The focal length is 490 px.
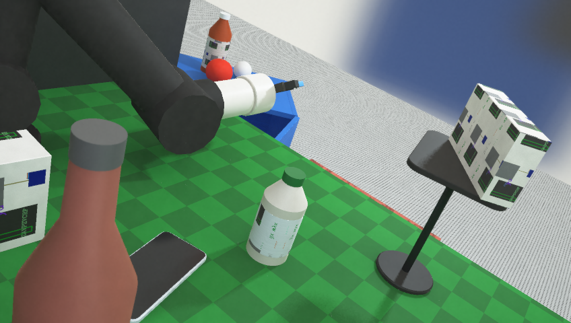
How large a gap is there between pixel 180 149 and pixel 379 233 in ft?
1.204

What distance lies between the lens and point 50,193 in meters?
0.677

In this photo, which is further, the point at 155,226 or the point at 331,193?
the point at 331,193

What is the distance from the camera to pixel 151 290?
571 millimetres

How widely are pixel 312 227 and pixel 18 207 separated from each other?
430 millimetres

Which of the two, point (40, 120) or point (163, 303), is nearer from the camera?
point (163, 303)

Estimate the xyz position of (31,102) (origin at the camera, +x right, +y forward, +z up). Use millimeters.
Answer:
(-339, 649, 79)

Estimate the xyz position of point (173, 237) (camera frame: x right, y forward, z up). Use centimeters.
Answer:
(-15.2, 66.1, -10.4)

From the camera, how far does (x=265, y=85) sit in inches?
35.22

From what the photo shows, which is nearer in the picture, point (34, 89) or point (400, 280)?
point (34, 89)

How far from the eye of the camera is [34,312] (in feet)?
0.957

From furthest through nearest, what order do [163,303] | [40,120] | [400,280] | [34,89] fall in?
1. [40,120]
2. [400,280]
3. [34,89]
4. [163,303]

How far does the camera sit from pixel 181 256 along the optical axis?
636 millimetres

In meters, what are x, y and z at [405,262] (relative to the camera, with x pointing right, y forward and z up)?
(0.186, 0.753, -0.157)

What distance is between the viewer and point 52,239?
11.49 inches

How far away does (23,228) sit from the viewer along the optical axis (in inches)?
22.39

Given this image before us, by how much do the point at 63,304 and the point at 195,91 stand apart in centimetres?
49.2

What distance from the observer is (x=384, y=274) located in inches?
28.98

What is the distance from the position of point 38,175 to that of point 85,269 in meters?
0.302

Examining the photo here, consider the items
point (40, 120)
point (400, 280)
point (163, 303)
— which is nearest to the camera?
point (163, 303)

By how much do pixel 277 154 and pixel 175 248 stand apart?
38.9 centimetres

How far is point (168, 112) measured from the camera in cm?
72.0

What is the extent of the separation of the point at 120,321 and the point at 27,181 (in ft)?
0.964
